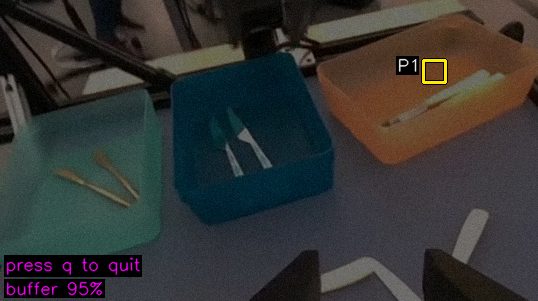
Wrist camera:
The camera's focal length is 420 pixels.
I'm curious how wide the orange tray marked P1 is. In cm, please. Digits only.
27.9
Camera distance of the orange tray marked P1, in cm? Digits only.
65.5
